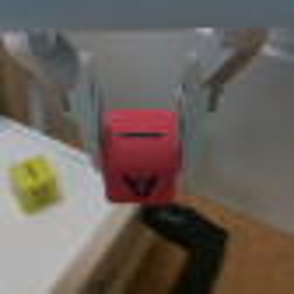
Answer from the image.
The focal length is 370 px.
Q: If someone looked at this image through the back of the sheet, on which side of the black drawer handle would they see the pink block at x=141, y=162, left or right?
A: Right
Q: Seen from in front of a backlit sign showing this photo, does the pink block at x=141, y=162 appear to the left or right of the small yellow cube at x=29, y=183?
A: Right
Q: Counting items across the picture from one side, which side, left or right, should you count from for the black drawer handle to be counted after the small yellow cube at x=29, y=183?
A: Left
Q: Would the pink block at x=141, y=162 need a longer hook than the black drawer handle to pull it in to the camera?
A: No
